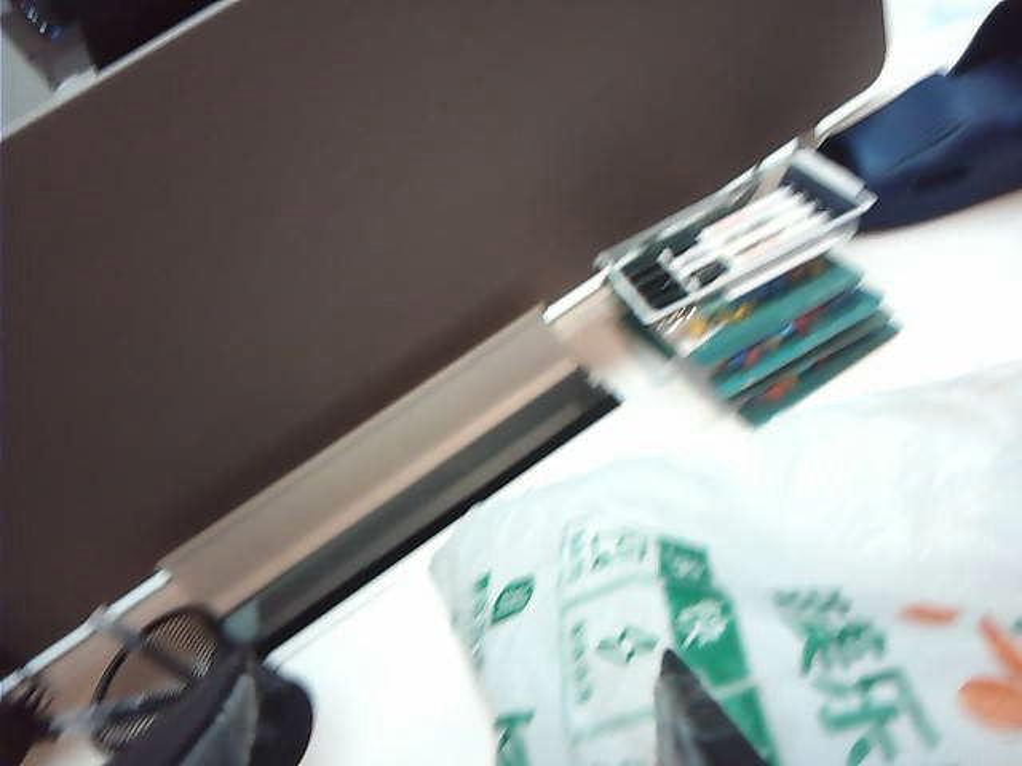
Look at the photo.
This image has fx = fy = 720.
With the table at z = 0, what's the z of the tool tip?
31.1 centimetres.

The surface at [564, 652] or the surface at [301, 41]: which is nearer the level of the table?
The surface at [564, 652].

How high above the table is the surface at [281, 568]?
0.0 centimetres.

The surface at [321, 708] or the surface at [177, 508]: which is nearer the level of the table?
The surface at [321, 708].

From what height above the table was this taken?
39.3 centimetres.

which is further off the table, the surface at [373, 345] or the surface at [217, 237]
The surface at [217, 237].

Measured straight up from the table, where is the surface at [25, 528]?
13.0 centimetres.

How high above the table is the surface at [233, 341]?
16.4 centimetres.

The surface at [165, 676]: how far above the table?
7.8 centimetres.

